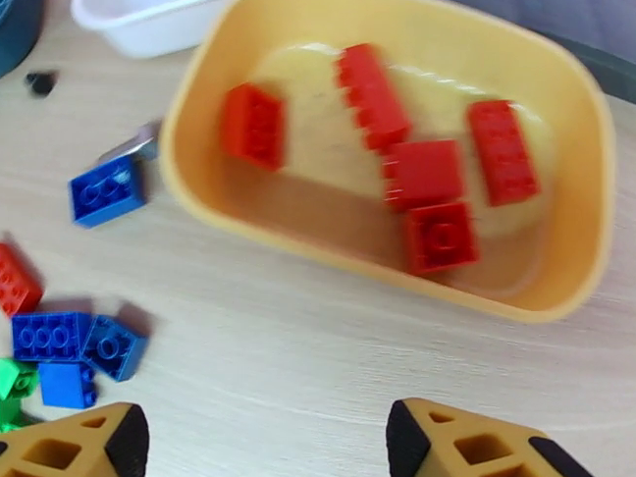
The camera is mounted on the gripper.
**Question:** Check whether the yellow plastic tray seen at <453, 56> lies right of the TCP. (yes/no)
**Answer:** Yes

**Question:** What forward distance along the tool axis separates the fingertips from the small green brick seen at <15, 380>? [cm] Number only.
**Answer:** 9.4

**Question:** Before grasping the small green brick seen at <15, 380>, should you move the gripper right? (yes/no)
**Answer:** No

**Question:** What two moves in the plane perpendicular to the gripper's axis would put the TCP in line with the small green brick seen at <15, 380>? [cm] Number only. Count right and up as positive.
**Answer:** [-17.0, -11.7]

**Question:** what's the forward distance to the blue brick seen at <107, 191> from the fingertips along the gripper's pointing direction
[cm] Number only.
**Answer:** 18.3

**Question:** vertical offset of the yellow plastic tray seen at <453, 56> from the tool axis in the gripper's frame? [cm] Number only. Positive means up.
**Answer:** 7.3

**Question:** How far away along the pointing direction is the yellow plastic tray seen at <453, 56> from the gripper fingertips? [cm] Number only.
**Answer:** 19.2

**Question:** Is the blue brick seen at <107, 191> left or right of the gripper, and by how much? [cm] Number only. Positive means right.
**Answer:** -10.4

